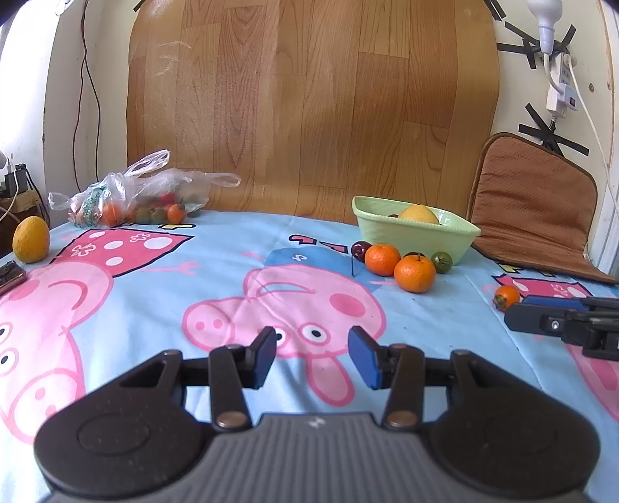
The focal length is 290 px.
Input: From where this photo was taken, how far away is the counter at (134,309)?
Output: That's 19.9cm.
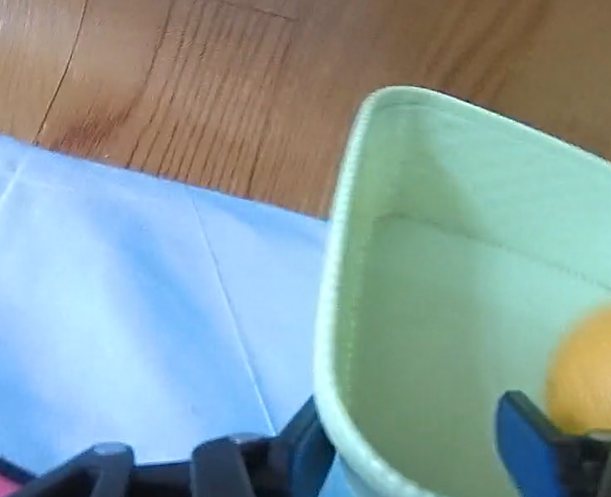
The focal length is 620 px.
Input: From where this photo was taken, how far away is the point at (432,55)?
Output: That's 22.8cm.
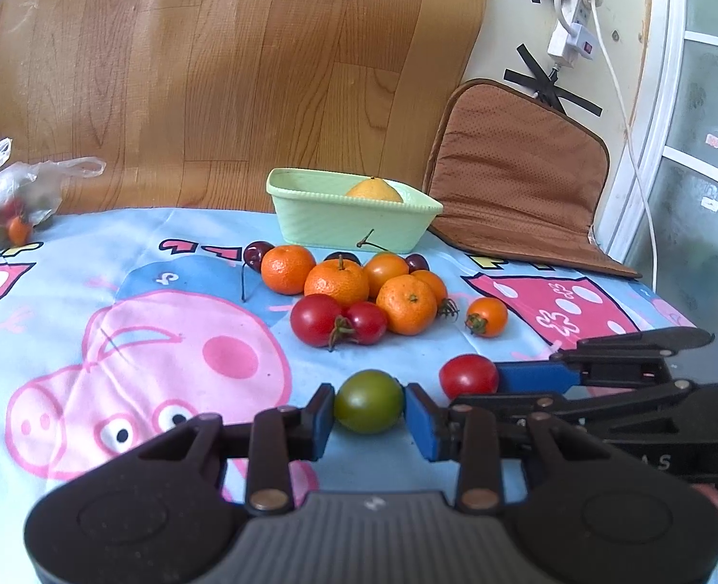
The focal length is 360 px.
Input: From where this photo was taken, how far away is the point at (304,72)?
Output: That's 37.3cm.
